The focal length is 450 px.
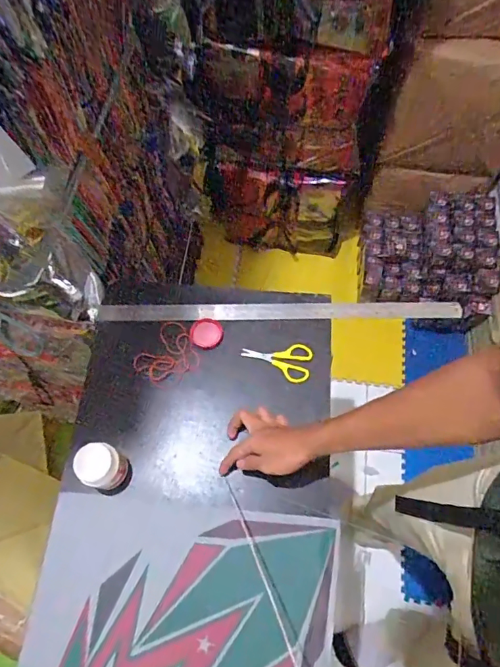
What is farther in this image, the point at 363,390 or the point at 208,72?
the point at 363,390

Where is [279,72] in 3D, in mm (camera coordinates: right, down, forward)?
(69, -605, 1033)

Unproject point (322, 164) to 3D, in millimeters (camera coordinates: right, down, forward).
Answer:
(218, -507, 1341)

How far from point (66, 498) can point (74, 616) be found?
0.151 metres

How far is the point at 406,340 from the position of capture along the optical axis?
147.7 centimetres

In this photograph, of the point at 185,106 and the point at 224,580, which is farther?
the point at 185,106

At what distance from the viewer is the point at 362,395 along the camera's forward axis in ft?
4.765

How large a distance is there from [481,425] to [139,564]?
0.487m

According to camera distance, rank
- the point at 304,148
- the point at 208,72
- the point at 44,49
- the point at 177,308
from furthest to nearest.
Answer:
the point at 304,148, the point at 208,72, the point at 177,308, the point at 44,49

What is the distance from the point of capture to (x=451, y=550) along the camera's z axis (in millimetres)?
525

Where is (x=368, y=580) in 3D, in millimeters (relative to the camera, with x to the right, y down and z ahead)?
(332, 691, 1250)

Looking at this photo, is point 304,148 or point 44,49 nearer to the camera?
point 44,49

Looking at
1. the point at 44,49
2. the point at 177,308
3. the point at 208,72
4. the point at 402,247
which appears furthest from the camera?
the point at 402,247

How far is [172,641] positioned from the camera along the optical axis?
591 mm

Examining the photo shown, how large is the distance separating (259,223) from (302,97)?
0.476 metres

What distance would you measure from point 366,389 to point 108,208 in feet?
3.230

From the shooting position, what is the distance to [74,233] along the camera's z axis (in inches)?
29.54

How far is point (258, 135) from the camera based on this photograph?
4.047ft

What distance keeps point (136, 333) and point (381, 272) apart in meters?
0.970

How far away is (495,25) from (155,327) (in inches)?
40.20

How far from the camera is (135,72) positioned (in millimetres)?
956

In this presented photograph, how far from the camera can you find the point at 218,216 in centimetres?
154.2

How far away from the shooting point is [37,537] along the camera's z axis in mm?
1288
